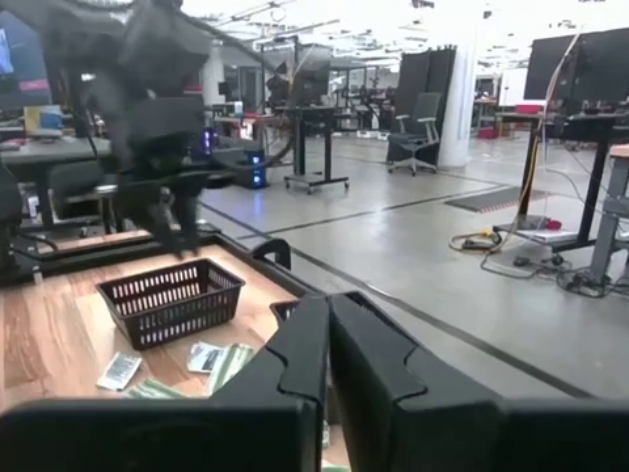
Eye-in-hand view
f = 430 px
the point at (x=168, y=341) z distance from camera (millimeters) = 490
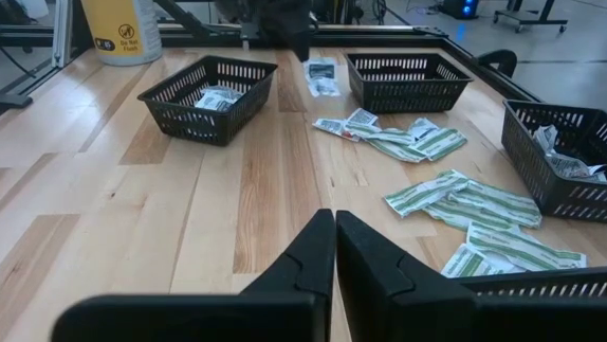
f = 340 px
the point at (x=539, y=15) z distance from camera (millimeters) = 3585
